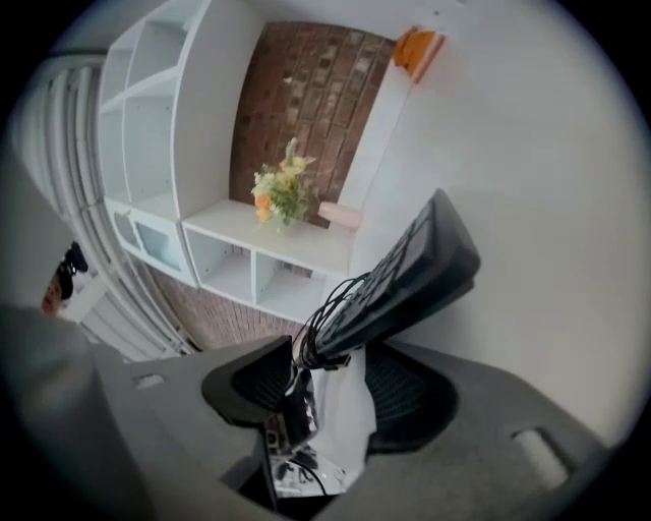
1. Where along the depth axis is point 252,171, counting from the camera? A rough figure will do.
roughly 54 cm
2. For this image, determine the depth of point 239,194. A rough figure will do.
roughly 60 cm
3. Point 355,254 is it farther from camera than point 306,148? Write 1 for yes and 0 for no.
0
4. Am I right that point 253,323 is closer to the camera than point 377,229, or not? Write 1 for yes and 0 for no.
0
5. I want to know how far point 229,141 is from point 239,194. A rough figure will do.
roughly 24 cm
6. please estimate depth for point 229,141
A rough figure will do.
roughly 40 cm
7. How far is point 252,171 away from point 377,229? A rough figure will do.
roughly 56 cm
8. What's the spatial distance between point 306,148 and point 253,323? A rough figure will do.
roughly 138 cm
